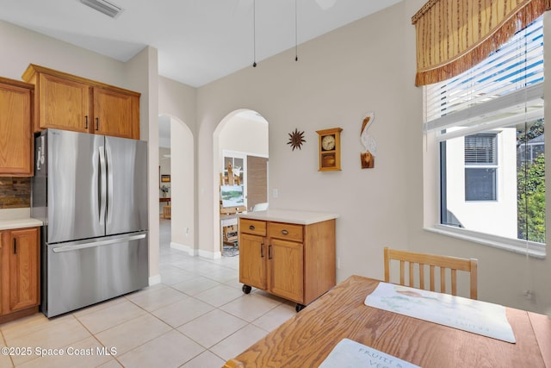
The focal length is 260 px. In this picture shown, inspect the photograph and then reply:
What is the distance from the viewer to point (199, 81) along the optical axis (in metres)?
4.26

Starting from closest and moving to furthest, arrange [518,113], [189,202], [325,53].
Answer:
1. [518,113]
2. [325,53]
3. [189,202]

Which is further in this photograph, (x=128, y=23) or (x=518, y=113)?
(x=128, y=23)

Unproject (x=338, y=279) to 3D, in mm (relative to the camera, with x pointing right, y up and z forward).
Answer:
(700, -1057, 2887)

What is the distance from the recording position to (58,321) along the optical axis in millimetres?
2398

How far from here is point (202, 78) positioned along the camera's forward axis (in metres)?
4.16

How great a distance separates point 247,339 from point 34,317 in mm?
2077

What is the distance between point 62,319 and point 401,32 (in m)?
4.13

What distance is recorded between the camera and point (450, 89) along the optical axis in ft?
6.70

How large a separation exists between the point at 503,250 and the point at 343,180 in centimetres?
149

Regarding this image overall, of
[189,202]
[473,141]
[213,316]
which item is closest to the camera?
[473,141]

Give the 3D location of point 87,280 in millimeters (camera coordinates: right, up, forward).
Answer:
(-1889, -968, 2619)

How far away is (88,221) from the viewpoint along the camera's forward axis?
8.66 ft

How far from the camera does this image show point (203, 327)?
2266 millimetres

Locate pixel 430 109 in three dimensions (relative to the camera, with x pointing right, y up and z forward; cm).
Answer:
(131, 62, 220)

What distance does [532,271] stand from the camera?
1.41 metres

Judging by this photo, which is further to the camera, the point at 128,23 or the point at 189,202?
the point at 189,202

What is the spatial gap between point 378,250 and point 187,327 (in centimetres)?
191

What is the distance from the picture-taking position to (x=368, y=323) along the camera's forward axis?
3.07 feet

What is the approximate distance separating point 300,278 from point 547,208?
1.79m

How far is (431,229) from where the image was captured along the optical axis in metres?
2.17

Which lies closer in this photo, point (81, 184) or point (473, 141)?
point (473, 141)

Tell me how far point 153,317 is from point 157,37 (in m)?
3.03
